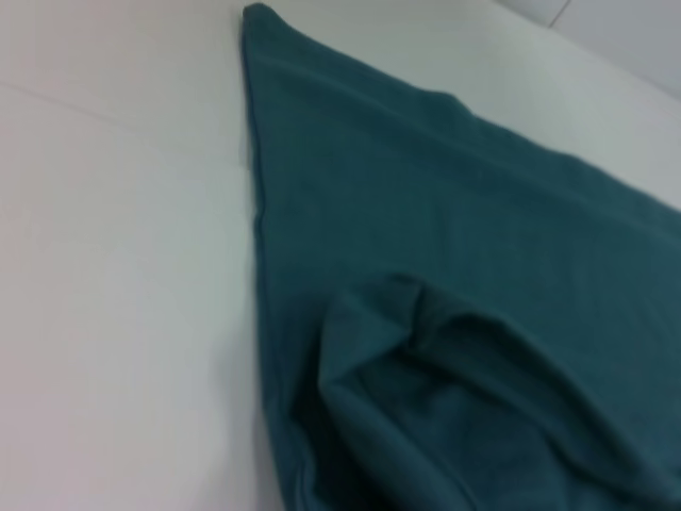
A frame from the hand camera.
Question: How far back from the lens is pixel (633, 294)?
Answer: Close to 459 mm.

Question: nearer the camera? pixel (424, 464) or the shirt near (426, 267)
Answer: Should be pixel (424, 464).

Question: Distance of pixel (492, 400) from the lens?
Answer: Looks like 304 mm.

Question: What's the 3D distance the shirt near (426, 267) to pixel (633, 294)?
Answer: The distance is about 192 mm.

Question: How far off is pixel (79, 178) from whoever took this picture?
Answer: Pixel (79, 178) sits about 277 mm away.

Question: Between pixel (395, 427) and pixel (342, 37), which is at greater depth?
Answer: It's pixel (342, 37).

